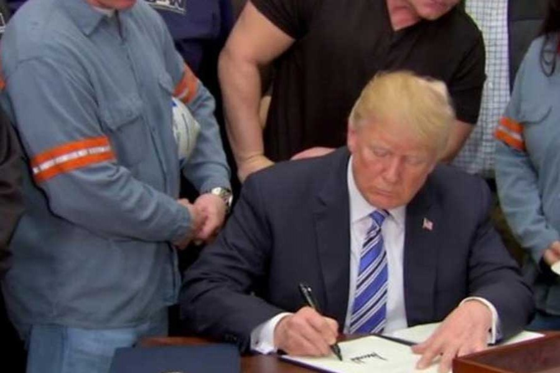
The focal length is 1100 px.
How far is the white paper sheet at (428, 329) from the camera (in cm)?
237.0
